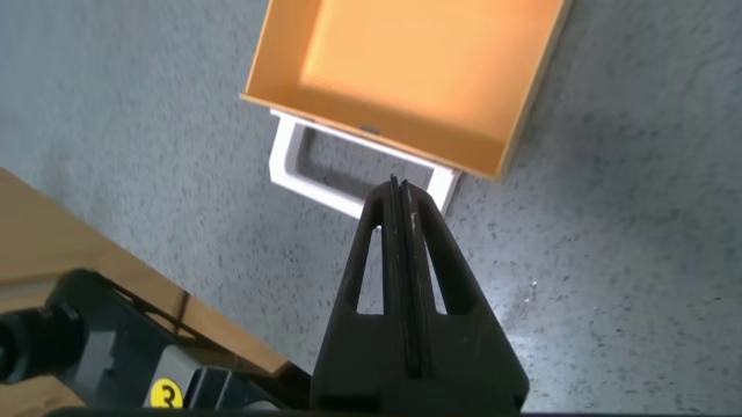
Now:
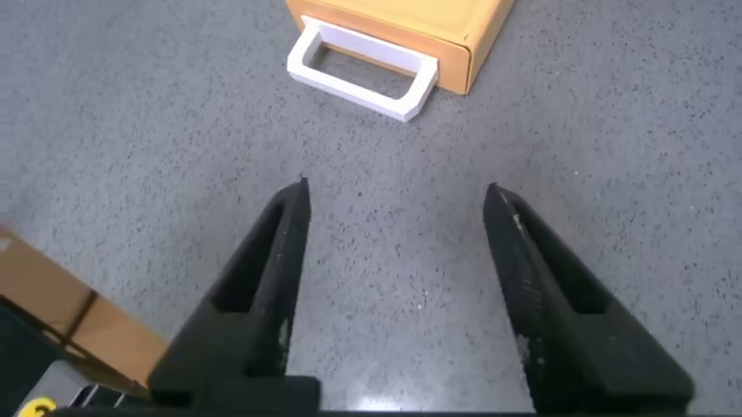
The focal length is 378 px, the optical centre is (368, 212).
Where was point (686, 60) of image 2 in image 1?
out of view
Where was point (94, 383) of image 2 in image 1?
[203, 367]
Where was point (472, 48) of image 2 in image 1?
out of view
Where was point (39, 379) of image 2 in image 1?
[158, 363]
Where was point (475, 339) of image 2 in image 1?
[607, 341]
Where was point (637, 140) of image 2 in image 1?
out of view
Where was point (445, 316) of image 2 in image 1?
[563, 312]
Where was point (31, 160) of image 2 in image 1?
[93, 158]
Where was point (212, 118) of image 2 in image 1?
hidden
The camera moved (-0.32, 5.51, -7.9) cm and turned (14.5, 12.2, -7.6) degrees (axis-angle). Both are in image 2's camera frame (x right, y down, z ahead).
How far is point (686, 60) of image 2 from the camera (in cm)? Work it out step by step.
In image 1: out of view, so can't triangulate
Depth ≈ 35.0 cm
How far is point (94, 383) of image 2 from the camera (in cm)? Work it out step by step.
In image 1: (203, 367)
Lens distortion: small
Without the rotation = (203, 367) rotated by (-14.5, -12.2, 7.6) degrees = (22, 492)
Parallax in y = 492 - 383 = 109 px
Pixels from centre = 492 - 212 = 280 px
Depth = (focal length × move down - pixels from centre × move ahead) / parallax = (378 × 5.51 - 280 × (-7.9)) / 109 = (2082.78 - (-2212)) / 109 = 4294.78 / 109 = 39.4 cm
